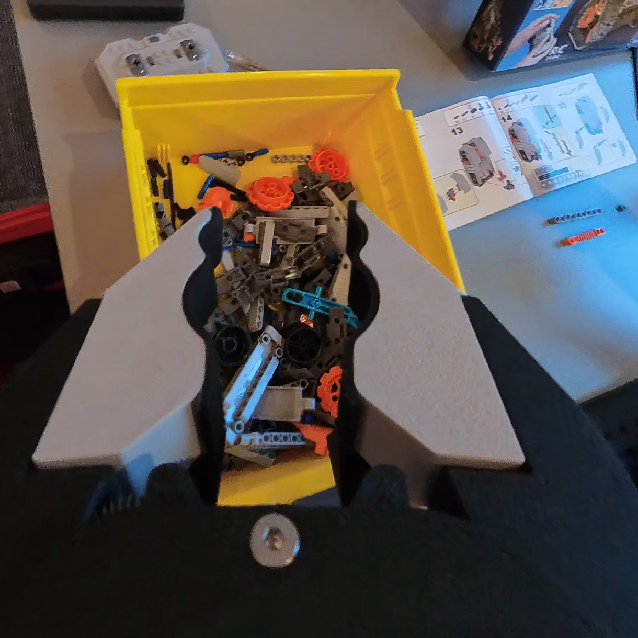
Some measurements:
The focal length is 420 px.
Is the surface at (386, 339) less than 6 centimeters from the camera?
No
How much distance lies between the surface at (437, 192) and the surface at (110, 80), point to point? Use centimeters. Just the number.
32.6
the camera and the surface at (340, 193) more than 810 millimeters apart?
No
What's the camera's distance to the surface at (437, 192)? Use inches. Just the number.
17.0
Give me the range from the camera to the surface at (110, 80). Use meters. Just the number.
0.299
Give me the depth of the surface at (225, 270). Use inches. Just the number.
13.5
